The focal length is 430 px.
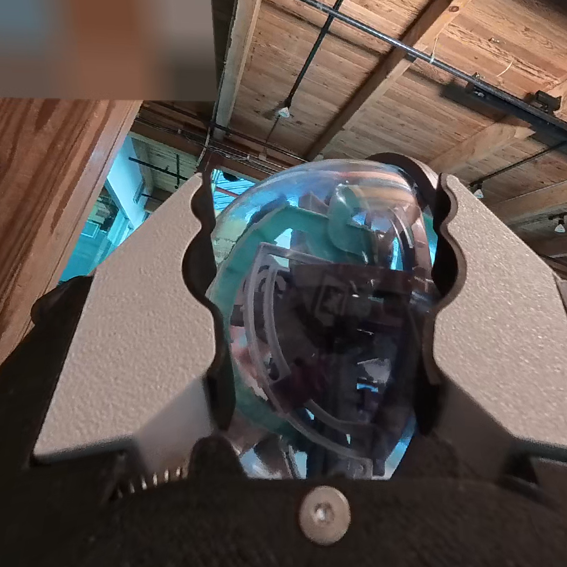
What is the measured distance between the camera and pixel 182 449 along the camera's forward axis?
0.076 m

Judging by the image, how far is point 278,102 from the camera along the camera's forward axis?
466.4 cm

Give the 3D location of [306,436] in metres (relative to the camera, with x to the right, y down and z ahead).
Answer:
(0.009, 0.044, 0.141)

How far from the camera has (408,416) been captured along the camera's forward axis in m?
0.138

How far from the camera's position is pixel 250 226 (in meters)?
0.157

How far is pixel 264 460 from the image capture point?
146 mm

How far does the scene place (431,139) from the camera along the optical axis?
4412 mm

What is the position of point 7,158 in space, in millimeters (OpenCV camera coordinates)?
(-420, -203, 695)

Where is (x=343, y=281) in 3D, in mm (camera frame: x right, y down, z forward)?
(22, -2, 146)

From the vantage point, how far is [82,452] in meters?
0.067

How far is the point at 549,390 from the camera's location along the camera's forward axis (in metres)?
0.067

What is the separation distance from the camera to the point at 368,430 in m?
0.140

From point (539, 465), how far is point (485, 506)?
13mm
